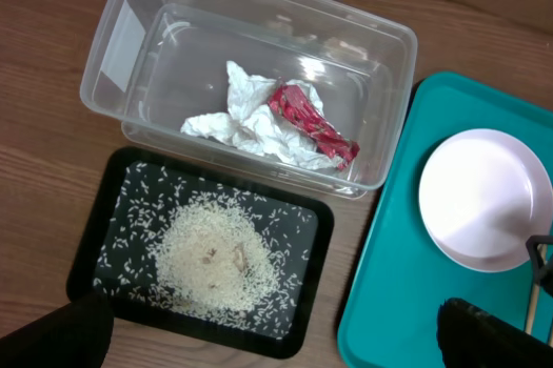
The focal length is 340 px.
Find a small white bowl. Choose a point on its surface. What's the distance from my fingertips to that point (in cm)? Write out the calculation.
Where the fingertips would meet: at (273, 311), depth ≈ 9.5 cm
Small white bowl: at (485, 188), depth ≈ 46.2 cm
Forward = object depth - fingertip depth = 46.2 - 9.5 = 36.7 cm
Right of the fingertips ≈ 28.4 cm
Down from the fingertips ≈ -3.6 cm
Total distance = √(forward² + right² + down²) = √(36.7² + 28.4² + (-3.6)²) = 46.5 cm
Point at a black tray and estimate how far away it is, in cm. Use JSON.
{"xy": [256, 342], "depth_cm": 41.8}
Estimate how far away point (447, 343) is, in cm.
9.1
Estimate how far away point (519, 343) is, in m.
0.067
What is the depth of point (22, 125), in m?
0.420
